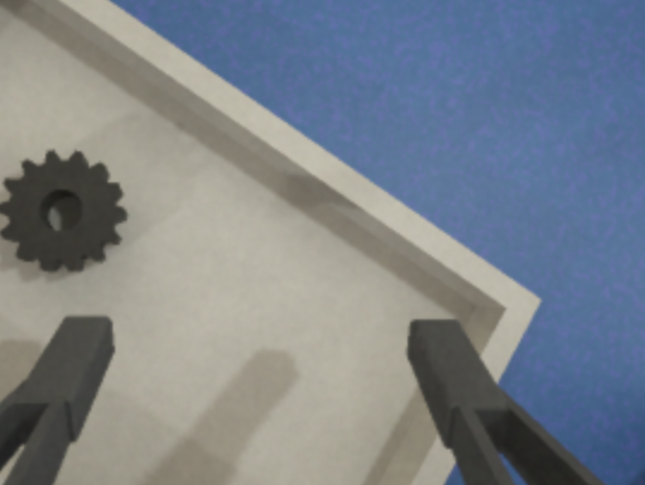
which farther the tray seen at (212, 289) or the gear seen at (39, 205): The tray.
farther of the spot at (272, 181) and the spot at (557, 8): The spot at (557, 8).
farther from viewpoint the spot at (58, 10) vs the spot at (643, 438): The spot at (643, 438).
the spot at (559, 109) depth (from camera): 19.4 centimeters.
